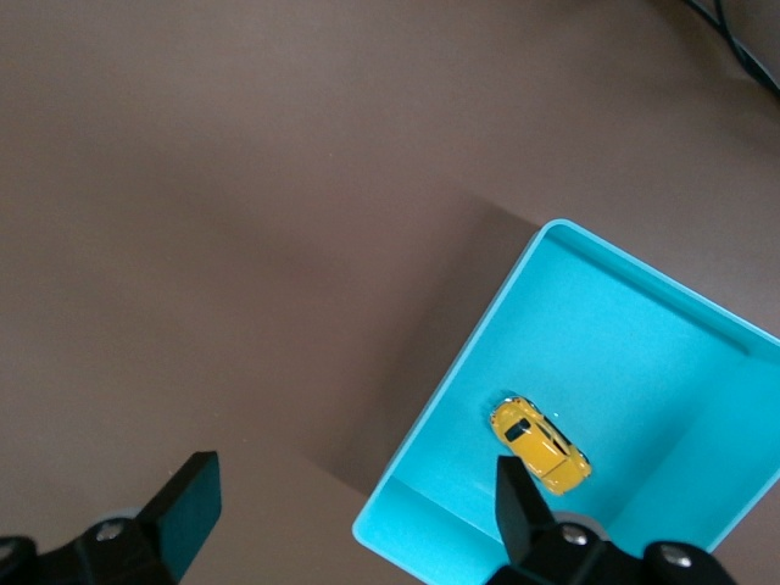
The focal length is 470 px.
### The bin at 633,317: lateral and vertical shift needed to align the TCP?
Right: 23.4 cm; up: 0.8 cm

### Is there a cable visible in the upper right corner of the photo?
Yes, a dark cable is visible in the upper right corner.

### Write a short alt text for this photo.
A yellow toy car sits in a bright blue container on a brown surface, with two black gripper fingers at the bottom edge.

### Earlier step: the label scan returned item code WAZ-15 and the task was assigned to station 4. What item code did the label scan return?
The label scan returned item code WAZ-15.

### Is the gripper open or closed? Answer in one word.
Open

